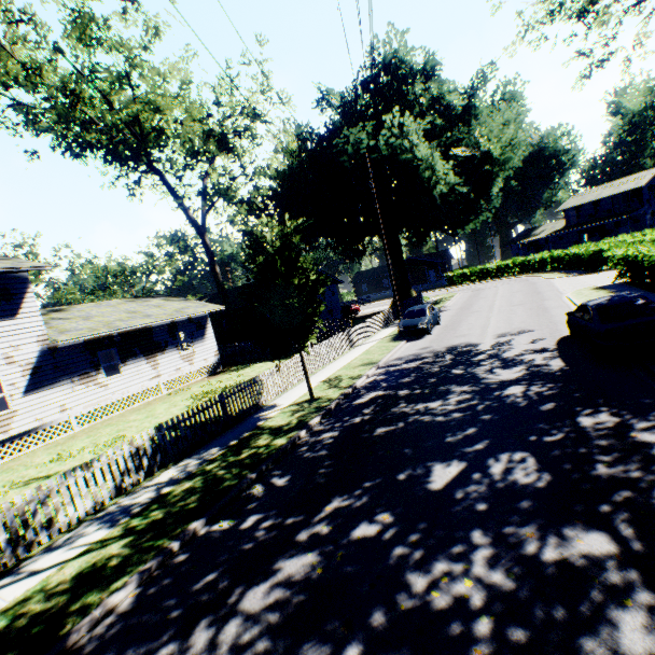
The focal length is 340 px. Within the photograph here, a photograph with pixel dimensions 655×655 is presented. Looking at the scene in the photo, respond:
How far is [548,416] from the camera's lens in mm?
7913

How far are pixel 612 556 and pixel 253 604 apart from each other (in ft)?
15.3

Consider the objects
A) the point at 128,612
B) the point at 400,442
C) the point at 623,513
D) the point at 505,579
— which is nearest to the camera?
the point at 505,579

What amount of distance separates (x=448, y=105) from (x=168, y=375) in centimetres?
3715

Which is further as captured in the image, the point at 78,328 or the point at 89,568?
the point at 78,328

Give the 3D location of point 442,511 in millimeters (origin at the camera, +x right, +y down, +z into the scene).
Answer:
(1905, 3044, 5699)

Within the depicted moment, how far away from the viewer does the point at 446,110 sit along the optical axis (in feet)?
117

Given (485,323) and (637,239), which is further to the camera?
(637,239)

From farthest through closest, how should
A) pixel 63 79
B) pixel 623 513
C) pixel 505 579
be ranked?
1. pixel 63 79
2. pixel 623 513
3. pixel 505 579

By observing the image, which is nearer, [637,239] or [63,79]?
[63,79]

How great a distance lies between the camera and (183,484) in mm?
8650

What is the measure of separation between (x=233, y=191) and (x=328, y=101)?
59.7 ft

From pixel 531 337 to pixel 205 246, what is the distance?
24914 mm

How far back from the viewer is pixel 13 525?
280 inches

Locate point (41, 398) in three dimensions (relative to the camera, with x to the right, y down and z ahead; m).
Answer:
(-13.34, 3.29, 16.13)

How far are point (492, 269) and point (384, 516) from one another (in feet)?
174

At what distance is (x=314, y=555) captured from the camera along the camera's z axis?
5.41 meters

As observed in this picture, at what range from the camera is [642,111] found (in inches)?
2698

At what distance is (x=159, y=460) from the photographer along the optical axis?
1001 centimetres

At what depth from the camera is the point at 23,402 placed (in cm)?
1553

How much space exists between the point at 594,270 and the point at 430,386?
30247 mm

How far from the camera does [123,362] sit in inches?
772

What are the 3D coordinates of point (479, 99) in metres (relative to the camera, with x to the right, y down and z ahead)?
(16.35, -24.42, 36.95)
